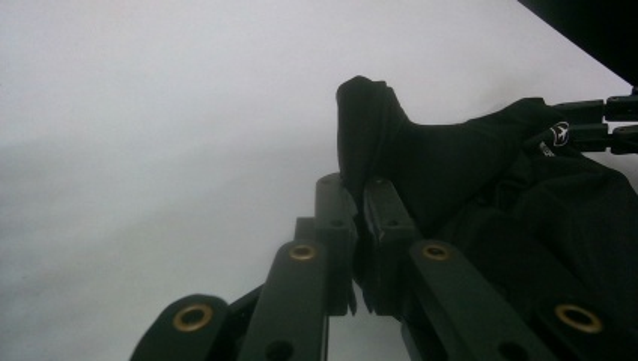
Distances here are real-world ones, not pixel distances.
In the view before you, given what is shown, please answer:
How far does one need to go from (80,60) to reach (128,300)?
6.21 inches

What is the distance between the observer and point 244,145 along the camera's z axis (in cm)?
20.3

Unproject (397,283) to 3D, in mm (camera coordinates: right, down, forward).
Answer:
(19, 25, 80)

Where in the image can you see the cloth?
(453, 172)

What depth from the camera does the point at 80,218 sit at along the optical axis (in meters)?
0.153

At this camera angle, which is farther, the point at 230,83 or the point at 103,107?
the point at 230,83

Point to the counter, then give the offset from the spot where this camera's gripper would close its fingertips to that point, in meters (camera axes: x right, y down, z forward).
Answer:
(152, 113), offset (-0.111, -0.048, 0.084)

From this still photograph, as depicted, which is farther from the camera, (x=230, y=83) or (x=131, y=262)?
(x=230, y=83)

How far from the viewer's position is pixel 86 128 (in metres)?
0.180

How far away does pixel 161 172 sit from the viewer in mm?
178

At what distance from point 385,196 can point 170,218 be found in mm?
117

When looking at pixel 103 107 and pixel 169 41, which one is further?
pixel 169 41

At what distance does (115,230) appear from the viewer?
0.154 metres

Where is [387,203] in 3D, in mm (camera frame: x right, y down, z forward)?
(19, 7, 93)

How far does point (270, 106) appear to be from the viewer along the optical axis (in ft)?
0.746

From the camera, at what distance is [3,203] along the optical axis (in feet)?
0.485

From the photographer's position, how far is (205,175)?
0.603 ft

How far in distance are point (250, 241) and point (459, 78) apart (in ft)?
0.855

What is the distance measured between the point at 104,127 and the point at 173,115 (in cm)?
3.8
